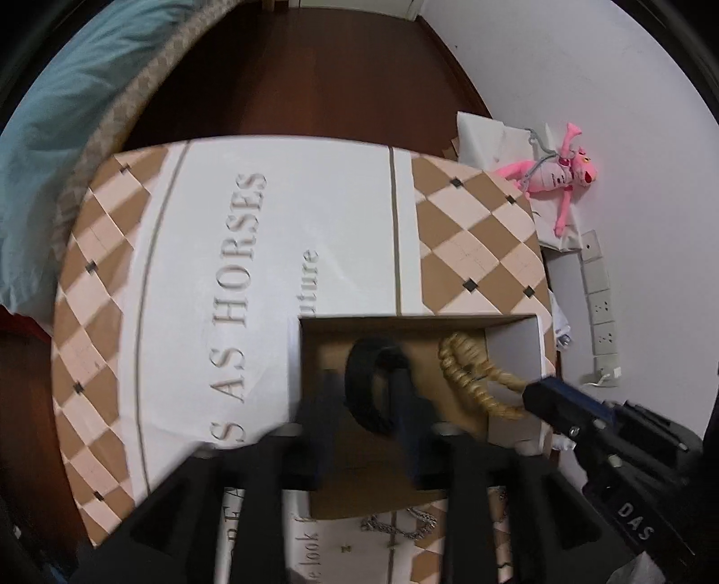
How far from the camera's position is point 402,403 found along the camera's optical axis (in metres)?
0.098

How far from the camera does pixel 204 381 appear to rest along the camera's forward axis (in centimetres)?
18.8

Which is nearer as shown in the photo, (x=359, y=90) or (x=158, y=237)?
(x=158, y=237)

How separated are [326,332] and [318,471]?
0.145 m

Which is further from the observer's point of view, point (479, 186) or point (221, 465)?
point (479, 186)

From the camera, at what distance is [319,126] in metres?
0.802

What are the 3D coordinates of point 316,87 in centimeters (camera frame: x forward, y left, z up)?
(84.1, 18.2, 87.3)

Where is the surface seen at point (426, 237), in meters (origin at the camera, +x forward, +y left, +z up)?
(0.254, -0.062, 0.065)

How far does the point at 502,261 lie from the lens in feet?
0.887

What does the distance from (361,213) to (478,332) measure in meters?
0.155

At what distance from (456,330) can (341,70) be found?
1268mm

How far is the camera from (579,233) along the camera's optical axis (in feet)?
1.987

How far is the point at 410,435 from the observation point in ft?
0.262

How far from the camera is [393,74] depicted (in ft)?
3.143

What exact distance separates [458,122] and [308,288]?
2.604 feet

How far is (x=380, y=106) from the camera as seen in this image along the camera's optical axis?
0.884m

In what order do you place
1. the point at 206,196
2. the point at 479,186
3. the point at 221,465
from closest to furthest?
the point at 221,465, the point at 206,196, the point at 479,186
